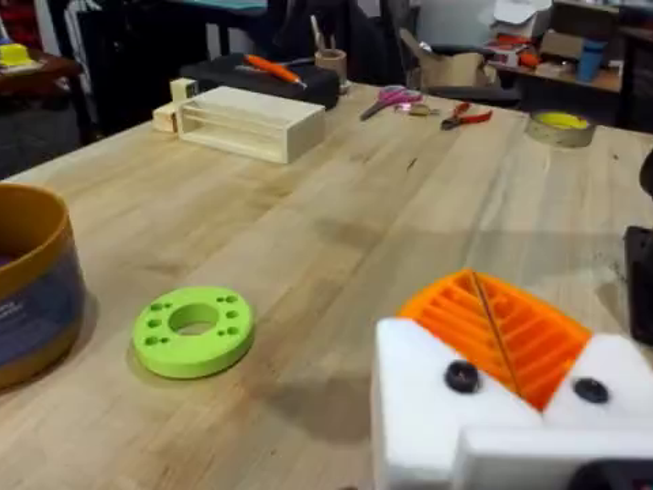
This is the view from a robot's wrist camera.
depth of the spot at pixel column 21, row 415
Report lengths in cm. 33.3 centimetres
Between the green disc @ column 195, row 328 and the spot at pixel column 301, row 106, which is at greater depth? the spot at pixel column 301, row 106
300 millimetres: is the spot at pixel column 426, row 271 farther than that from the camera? yes
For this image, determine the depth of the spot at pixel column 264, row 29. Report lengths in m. 1.638 metres
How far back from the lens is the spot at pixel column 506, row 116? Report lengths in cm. 89.0 centimetres
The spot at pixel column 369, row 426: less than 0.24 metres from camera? no
